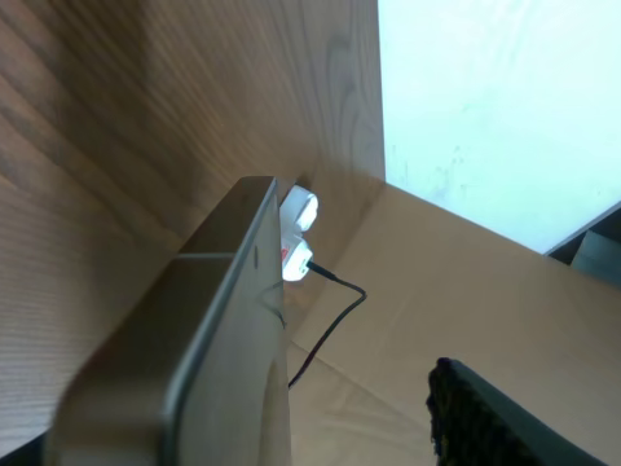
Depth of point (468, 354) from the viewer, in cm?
81.3 cm
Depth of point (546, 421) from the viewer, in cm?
74.9 cm
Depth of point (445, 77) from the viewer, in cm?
52.9 cm
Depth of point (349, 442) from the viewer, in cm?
80.9 cm
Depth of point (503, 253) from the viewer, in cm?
85.3 cm
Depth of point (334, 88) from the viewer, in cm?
48.3 cm
